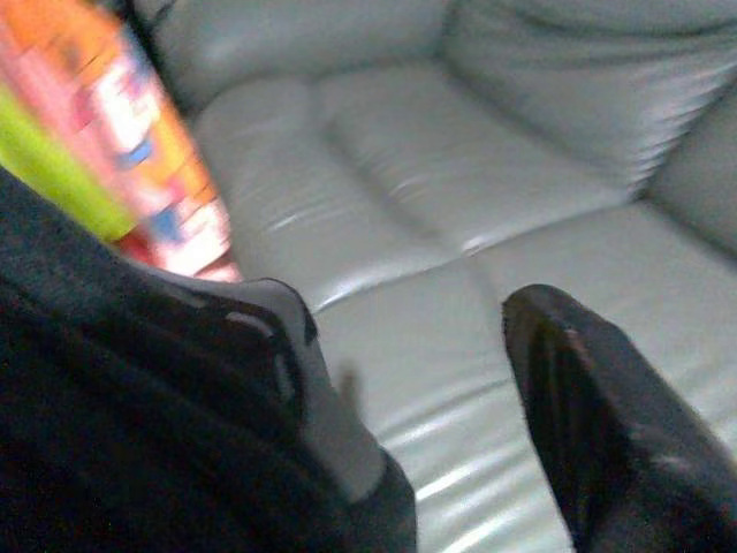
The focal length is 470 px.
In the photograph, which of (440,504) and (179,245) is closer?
(440,504)

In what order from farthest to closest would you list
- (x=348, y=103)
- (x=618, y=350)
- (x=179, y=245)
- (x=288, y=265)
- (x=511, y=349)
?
(x=348, y=103)
(x=179, y=245)
(x=288, y=265)
(x=511, y=349)
(x=618, y=350)

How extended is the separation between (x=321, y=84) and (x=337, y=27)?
4.26 inches

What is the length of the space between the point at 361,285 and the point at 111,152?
355 mm

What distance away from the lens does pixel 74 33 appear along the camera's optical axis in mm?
505

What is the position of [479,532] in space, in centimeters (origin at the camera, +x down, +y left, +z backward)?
(19.1, -8.2, -33.6)

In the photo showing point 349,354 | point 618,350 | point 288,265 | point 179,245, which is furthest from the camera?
point 179,245

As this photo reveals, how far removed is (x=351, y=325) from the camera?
477mm

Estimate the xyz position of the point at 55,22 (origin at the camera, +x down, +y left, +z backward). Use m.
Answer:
(-0.270, 0.339, -0.501)

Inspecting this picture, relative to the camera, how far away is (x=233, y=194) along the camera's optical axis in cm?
64.4

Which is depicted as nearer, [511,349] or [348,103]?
[511,349]

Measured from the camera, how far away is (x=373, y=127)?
749 millimetres

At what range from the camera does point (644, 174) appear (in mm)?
628

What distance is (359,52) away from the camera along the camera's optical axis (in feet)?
2.85

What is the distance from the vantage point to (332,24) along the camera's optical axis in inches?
32.71

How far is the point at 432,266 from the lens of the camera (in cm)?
53.4

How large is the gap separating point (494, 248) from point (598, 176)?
21.6 cm

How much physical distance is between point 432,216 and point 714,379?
336 millimetres

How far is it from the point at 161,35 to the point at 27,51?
403 mm

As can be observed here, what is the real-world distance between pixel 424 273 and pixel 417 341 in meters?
0.10

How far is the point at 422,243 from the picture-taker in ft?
1.83

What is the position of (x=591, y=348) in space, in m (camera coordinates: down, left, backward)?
(0.012, -0.033, -0.069)

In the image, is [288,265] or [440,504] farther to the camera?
[288,265]
